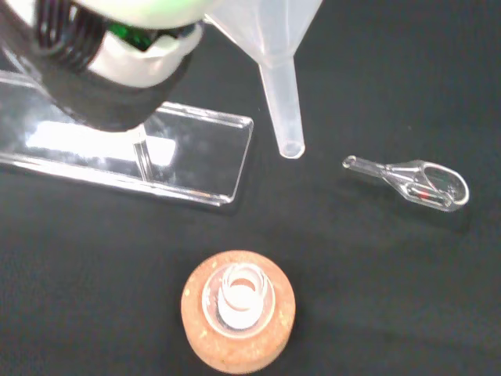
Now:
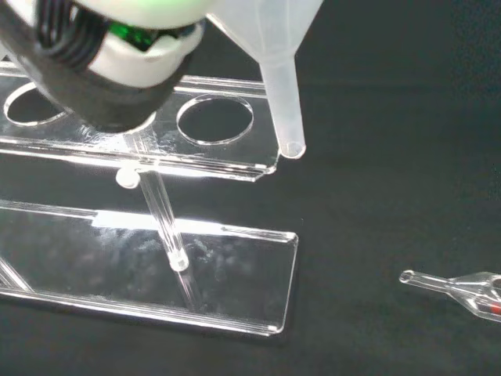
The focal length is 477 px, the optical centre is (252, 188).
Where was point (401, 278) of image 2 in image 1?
[344, 163]
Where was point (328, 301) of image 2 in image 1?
[276, 180]
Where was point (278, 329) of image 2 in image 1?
[228, 199]
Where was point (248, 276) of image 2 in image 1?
[204, 154]
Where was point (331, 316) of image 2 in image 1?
[278, 192]
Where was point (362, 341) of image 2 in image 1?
[303, 214]
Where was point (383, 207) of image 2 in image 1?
[336, 103]
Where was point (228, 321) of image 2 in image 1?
[182, 191]
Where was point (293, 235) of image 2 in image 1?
[249, 120]
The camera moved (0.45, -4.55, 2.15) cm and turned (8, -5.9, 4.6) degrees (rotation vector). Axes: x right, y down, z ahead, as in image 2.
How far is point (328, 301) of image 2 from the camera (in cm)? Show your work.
Match in image 1: (276, 180)
Lens distortion: small
With the camera's turn undone = (276, 180) rotated by (-8, 5.9, -4.6) degrees = (328, 243)
Shift in y = 243 − 301 = -58 px
Pixels from centre = 243 − 188 = 55 px
Depth = (focal length × move down − pixels from centre × move ahead) / shift = (477 × (-4.55) − 55 × 2.15) / (-58) = (-2170.35 − 118.25) / (-58) = -2288.6 / (-58) = 39.5 cm
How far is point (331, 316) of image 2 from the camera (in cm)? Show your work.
Match in image 1: (278, 192)
Lens distortion: small
With the camera's turn undone = (278, 192) rotated by (-8, 5.9, -4.6) degrees = (331, 255)
Shift in y = 255 − 316 = -61 px
Pixels from centre = 255 − 188 = 67 px
Depth = (focal length × move down − pixels from centre × move ahead) / shift = (477 × (-4.55) − 67 × 2.15) / (-61) = (-2170.35 − 144.05) / (-61) = -2314.4 / (-61) = 37.9 cm
